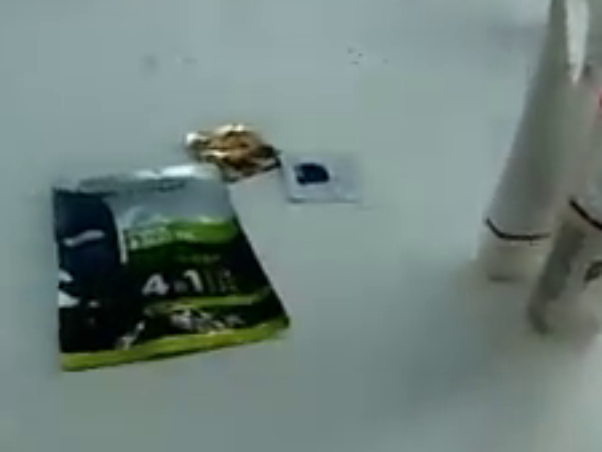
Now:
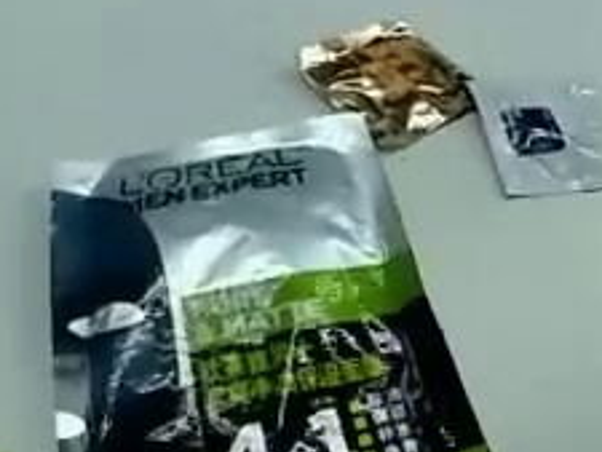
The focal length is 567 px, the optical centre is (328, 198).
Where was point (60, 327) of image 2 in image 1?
[58, 240]
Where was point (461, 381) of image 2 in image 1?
[261, 266]
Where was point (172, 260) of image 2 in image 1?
[118, 216]
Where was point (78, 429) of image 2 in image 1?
[70, 279]
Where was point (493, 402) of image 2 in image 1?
[276, 274]
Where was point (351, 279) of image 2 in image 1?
[207, 226]
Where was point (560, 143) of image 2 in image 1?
[326, 179]
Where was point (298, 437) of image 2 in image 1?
[178, 279]
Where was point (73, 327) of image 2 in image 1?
[67, 242]
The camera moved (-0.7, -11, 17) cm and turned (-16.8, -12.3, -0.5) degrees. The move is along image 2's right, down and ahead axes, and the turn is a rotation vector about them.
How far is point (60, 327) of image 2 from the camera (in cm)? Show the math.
Same point in image 1: (58, 240)
Lens distortion: too large to triangulate
Depth by eye ≈ 15.8 cm
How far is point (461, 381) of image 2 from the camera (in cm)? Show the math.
Same point in image 1: (261, 266)
Lens distortion: too large to triangulate
Depth by eye ≈ 15.2 cm
